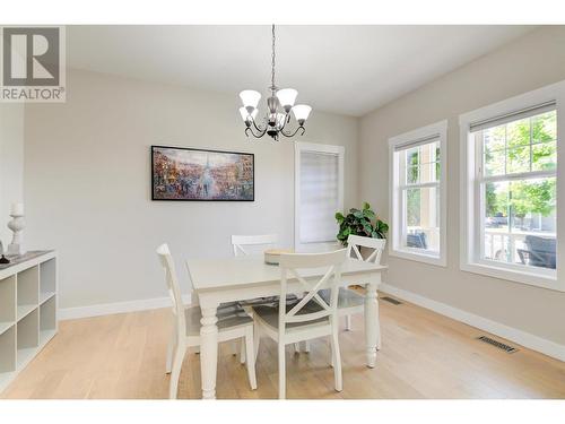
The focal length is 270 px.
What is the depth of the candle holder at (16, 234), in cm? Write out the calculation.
Edge pixels: (15, 213), (15, 255)
True size ~ 34.4 cm
Apparent size = 255 - 213 = 42 px
Distance = focal length * true size / apparent size = 270 * 34.4 / 42 = 221.1 cm
